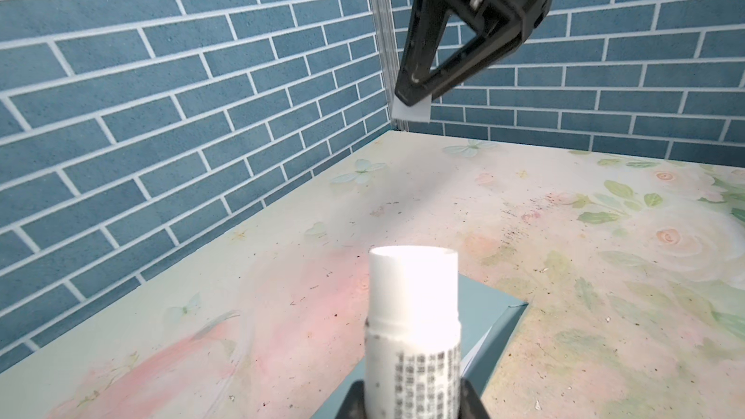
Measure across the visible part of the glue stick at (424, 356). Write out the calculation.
True size ≈ 2.4 cm
Opposite edges: (364, 356), (460, 356)
Size in pixels = 460 - 364 = 96 px
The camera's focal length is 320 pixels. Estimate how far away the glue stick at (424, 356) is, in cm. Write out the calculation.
Distance = focal length * true size / size in pixels = 320 * 2.4 / 96 = 8.0 cm
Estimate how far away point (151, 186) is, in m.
0.47
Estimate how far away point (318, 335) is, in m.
0.35
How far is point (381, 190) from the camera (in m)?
0.58
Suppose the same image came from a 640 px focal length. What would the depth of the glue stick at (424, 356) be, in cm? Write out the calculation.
Distance = focal length * true size / size in pixels = 640 * 2.4 / 96 = 16.0 cm
